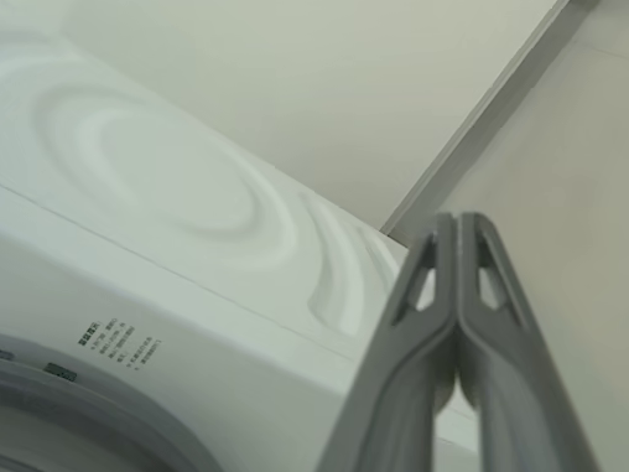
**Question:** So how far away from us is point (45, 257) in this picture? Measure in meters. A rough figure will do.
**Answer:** 0.42 m

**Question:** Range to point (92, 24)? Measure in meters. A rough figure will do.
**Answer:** 0.94 m

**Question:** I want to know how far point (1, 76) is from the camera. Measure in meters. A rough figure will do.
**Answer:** 0.58 m

